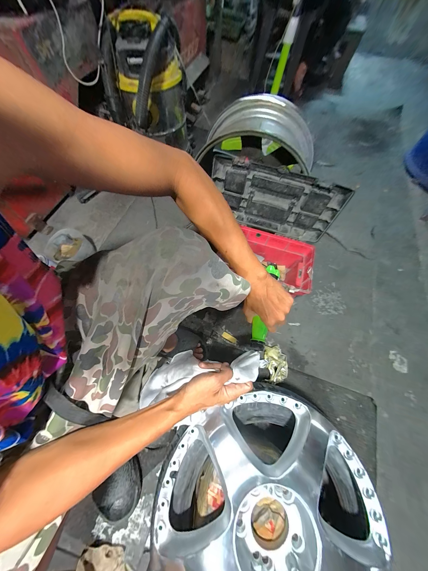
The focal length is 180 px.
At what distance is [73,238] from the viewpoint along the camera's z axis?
30.66 inches

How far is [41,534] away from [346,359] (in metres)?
0.853

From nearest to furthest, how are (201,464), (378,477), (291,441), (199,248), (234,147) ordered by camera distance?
(199,248), (291,441), (201,464), (378,477), (234,147)

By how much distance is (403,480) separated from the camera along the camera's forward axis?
0.554 metres

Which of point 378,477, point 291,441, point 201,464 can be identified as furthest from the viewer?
point 378,477

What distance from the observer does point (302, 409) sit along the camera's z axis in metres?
0.416

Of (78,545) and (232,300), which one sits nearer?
(232,300)

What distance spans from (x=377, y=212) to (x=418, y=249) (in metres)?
0.264

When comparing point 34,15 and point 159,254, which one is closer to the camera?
point 159,254

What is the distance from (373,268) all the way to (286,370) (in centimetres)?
65.0

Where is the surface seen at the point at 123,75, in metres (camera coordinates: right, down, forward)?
(-0.347, -0.805, 0.694)

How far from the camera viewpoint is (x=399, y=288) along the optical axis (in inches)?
31.27

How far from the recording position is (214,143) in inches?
21.11

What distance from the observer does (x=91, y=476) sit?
23.4 centimetres

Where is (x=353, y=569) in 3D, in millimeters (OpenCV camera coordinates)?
(235, 476, 304)

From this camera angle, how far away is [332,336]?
28.00 inches

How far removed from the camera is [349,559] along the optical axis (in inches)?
12.13

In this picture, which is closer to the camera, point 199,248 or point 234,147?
point 199,248

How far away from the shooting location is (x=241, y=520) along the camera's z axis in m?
0.359

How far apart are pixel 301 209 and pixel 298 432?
61.8cm

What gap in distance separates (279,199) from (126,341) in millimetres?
620

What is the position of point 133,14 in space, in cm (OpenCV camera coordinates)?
(-29.3, -98.5, 66.0)

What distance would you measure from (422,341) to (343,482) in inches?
25.02
